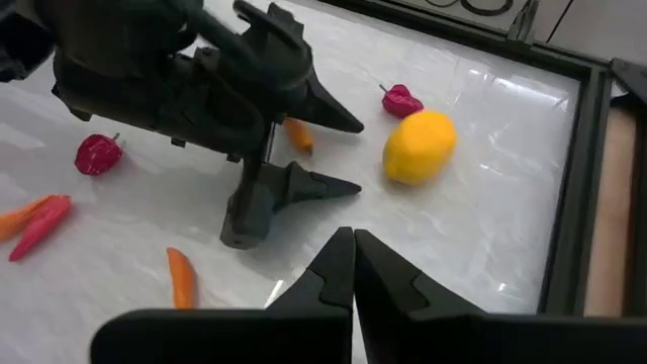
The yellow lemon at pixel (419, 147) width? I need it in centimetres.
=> 4.9
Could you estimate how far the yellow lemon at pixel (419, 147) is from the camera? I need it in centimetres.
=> 25.1
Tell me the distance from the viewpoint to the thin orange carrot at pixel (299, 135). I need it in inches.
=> 11.8
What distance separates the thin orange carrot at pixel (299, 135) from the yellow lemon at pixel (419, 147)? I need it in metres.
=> 0.107
